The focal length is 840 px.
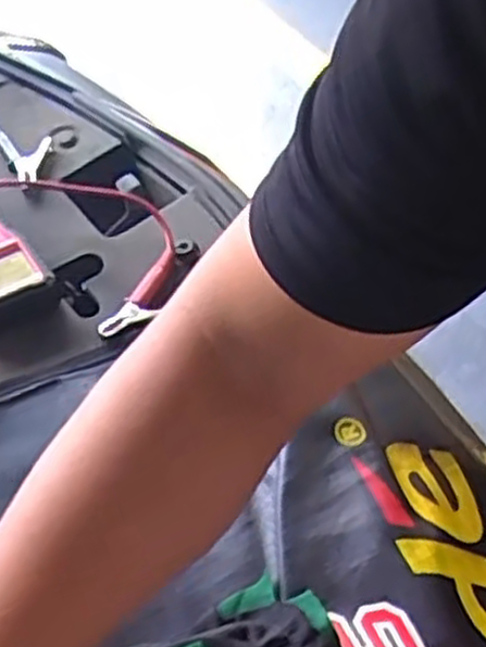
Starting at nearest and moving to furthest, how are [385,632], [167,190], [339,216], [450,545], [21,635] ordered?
[339,216], [21,635], [385,632], [450,545], [167,190]

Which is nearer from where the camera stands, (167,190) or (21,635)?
(21,635)

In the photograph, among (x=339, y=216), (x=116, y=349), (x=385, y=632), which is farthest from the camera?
(x=116, y=349)

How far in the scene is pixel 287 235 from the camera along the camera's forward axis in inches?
13.42

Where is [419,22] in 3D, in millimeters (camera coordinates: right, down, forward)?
(53, -89, 257)

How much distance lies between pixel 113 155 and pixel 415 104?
1.778ft

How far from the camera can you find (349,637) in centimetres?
48.5

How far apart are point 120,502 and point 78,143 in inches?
18.43

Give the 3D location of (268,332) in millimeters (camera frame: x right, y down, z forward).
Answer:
(11, 4, 373)

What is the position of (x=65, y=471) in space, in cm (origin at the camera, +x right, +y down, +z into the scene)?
(-8.1, 6.8, 38.7)

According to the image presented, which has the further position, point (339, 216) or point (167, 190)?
point (167, 190)

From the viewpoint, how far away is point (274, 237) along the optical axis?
351 mm

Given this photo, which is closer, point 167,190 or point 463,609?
point 463,609

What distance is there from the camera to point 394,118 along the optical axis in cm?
27.7

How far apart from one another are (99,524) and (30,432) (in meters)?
0.234

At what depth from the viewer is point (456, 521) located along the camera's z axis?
22.73 inches

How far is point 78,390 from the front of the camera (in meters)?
0.622

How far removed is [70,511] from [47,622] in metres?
0.052

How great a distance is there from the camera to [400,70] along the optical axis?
0.268 metres

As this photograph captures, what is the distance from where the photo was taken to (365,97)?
0.956ft

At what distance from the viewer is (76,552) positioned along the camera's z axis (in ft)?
1.260

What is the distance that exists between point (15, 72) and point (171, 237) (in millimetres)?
262

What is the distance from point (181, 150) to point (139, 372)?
42.3cm
